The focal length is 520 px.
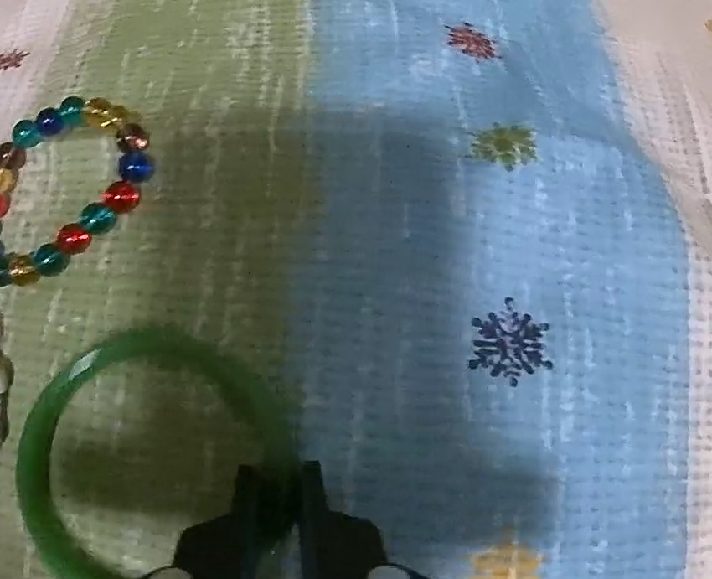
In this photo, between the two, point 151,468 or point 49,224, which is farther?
point 49,224

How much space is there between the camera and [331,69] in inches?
6.39

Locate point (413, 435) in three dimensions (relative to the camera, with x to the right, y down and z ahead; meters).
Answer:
(0.014, 0.035, 0.120)

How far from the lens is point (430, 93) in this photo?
159mm

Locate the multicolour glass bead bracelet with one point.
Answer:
(64, 190)

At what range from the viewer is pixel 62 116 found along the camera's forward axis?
0.142 meters

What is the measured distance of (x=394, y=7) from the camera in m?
0.176

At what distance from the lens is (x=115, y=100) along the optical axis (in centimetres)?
15.7

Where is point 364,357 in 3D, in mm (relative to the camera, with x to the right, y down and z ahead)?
(2, 17, 127)

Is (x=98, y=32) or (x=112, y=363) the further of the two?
(x=98, y=32)

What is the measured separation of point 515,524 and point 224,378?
8.1 centimetres

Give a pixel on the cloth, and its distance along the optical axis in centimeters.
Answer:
(575, 169), 14.8 centimeters

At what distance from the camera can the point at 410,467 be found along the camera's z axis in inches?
4.61

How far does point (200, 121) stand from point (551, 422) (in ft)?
0.442

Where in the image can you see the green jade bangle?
[148, 454]

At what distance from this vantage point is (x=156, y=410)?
0.393 ft

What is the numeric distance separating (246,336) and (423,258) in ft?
0.165

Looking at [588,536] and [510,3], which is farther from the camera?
[510,3]

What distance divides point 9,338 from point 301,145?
103 millimetres

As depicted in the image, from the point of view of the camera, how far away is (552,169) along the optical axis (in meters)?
0.148
